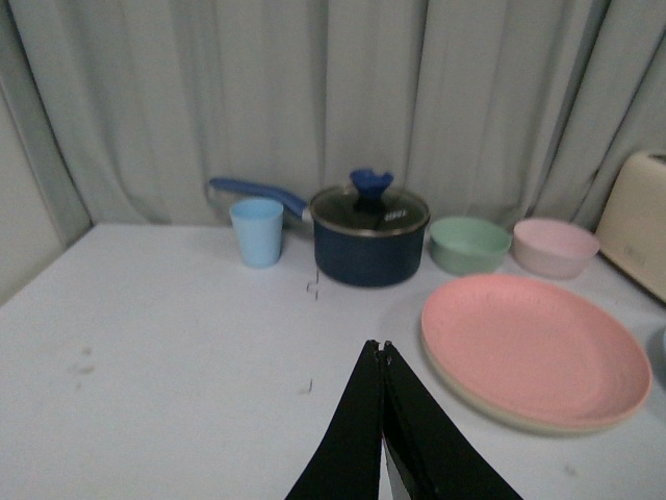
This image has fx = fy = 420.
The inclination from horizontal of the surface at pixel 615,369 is 37°.
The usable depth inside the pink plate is 3 cm.
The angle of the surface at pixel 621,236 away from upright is 0°.
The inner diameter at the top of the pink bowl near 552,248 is 11 cm.
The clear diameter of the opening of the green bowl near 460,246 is 11 cm.
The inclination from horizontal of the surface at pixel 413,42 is 86°.
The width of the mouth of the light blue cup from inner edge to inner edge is 7 cm.
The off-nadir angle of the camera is 59°.
